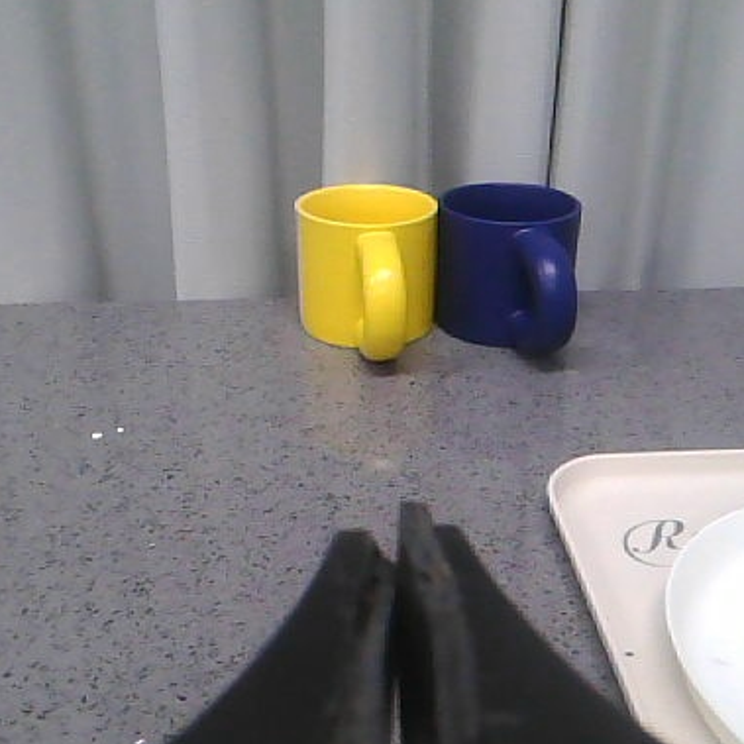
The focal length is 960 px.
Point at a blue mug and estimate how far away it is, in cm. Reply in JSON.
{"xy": [505, 289], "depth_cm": 58.4}
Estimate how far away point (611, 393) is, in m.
0.549
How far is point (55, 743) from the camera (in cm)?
32.2
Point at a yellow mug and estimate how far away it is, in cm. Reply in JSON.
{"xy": [366, 234], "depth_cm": 56.4}
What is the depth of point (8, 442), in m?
0.498
